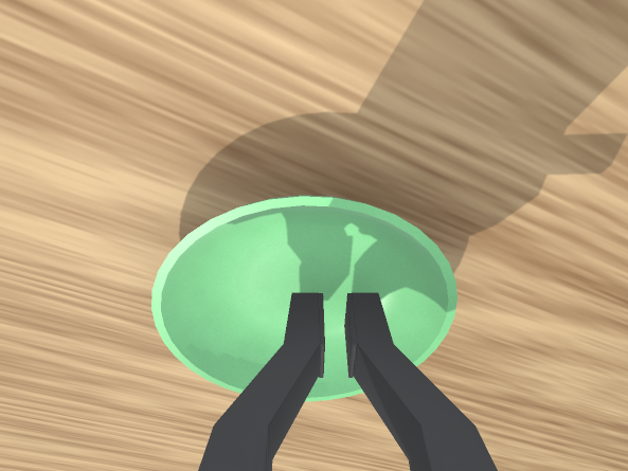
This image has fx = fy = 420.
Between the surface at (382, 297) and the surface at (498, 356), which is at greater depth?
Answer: the surface at (498, 356)
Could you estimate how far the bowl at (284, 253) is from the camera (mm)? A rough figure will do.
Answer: 148 mm
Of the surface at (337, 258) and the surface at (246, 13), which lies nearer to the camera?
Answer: the surface at (246, 13)
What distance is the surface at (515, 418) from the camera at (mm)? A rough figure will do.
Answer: 235 mm
